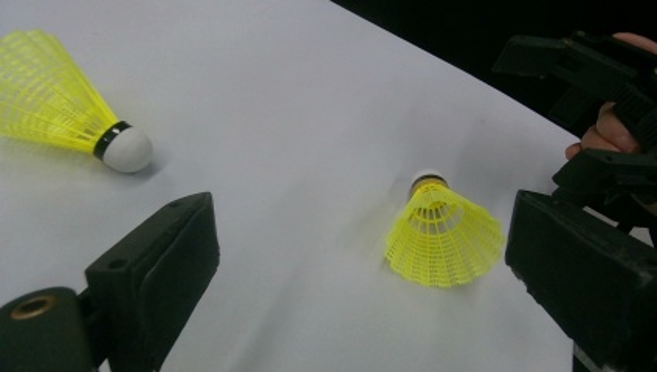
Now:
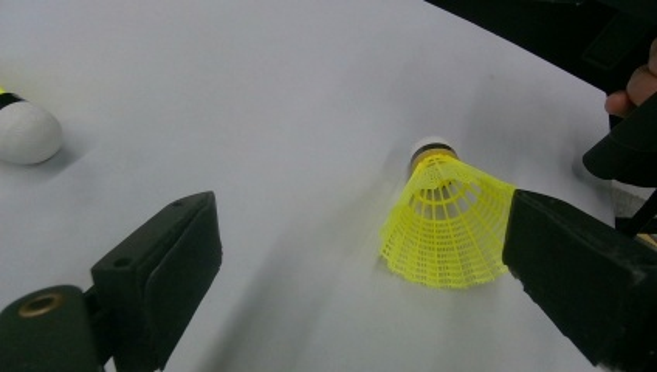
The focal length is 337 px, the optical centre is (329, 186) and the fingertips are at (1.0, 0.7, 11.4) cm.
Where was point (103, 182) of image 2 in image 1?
[179, 188]
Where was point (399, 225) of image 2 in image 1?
[400, 236]
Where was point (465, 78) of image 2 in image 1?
[460, 122]
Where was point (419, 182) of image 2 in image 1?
[417, 203]
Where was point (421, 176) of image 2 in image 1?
[419, 199]
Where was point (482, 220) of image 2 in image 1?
[465, 236]
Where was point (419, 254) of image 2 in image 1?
[414, 260]
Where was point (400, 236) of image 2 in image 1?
[401, 244]
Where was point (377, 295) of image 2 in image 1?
[381, 288]
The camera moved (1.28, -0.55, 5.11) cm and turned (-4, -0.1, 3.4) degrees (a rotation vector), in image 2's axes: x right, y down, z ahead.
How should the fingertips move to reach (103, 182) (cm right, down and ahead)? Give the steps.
Match in image 1: (179, 188)
Lens distortion: small
With the camera's turn undone = (179, 188) rotated by (4, 0.1, -3.4) degrees = (179, 173)
Shift in x = 179 − 103 = 76 px
Pixels from centre = 179 − 329 = -150 px
Depth = (focal length × move right − pixels from centre × move ahead) / shift = (337 × 1.28 − (-150) × 5.11) / 76 = (431.36 − (-766.5)) / 76 = 1197.86 / 76 = 15.8 cm
Right of the camera = (x − centre x) × depth / focal length = (103 − 329) × 15.8 / 337 = -10.6 cm
Down from the camera = (y − centre y) × depth / focal length = (182 − 186) × 15.8 / 337 = -0.2 cm
Offset = (right, down, depth) − fingertips = (-10.6, -0.2, 15.8) − (1.0, 0.7, 11.4) = (-11.6, -0.9, 4.4) cm
If I closed now, would that point be between the fingertips? no
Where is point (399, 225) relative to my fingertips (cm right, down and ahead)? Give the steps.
Match in image 1: (400, 236)
Lens distortion: small
With the camera's turn undone = (400, 236) rotated by (4, 0.1, -3.4) degrees = (402, 208)
Shift in y = 208 − 225 = -17 px
Pixels from centre = 208 − 186 = 22 px
Depth = (focal length × move down − pixels from centre × move ahead) / shift = (337 × (-0.55) − 22 × 5.11) / (-17) = (-185.35 − 112.42) / (-17) = -297.77 / (-17) = 17.5 cm
Right of the camera = (x − centre x) × depth / focal length = (399 − 329) × 17.5 / 337 = 3.6 cm
Down from the camera = (y − centre y) × depth / focal length = (225 − 186) × 17.5 / 337 = 2.0 cm
Offset = (right, down, depth) − fingertips = (3.6, 2.0, 17.5) − (1.0, 0.7, 11.4) = (2.6, 1.3, 6.1) cm
If I closed now, would that point be between the fingertips? no
